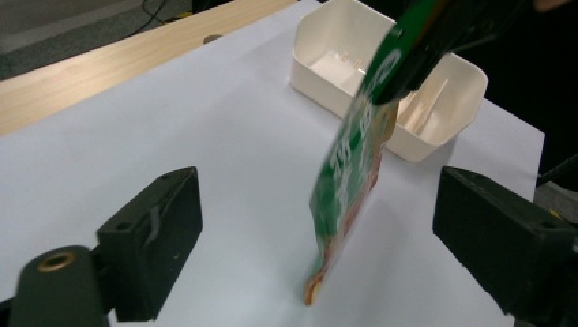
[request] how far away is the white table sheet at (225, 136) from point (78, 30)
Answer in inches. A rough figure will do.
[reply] 55
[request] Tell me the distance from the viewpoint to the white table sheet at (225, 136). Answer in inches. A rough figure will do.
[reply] 13
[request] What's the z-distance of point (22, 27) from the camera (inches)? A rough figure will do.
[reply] 48
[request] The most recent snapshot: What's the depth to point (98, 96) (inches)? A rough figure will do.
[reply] 13
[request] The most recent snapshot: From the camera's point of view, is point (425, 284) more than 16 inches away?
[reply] Nope.
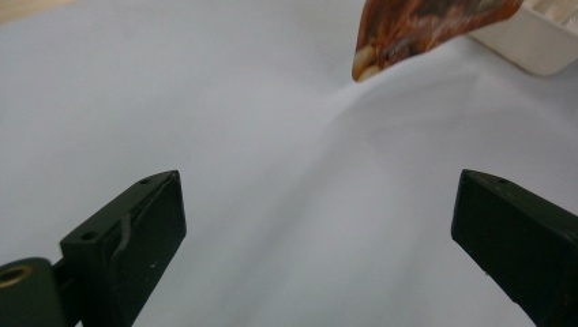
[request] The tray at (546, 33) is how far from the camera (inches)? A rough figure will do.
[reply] 10
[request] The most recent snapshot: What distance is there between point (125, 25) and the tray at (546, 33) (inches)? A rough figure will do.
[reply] 14
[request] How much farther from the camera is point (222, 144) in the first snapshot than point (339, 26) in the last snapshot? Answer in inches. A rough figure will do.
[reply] 2
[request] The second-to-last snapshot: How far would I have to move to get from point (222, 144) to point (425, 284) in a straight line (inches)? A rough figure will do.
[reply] 10
